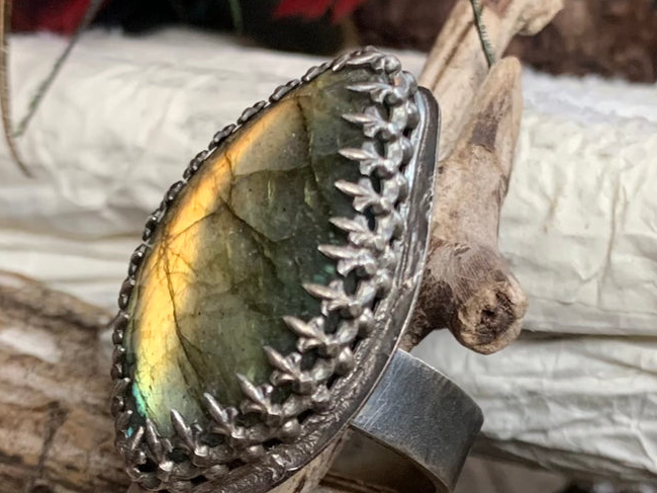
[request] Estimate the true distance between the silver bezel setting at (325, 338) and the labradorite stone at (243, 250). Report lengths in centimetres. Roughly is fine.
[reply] 1
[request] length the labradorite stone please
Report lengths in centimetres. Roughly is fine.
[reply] 3
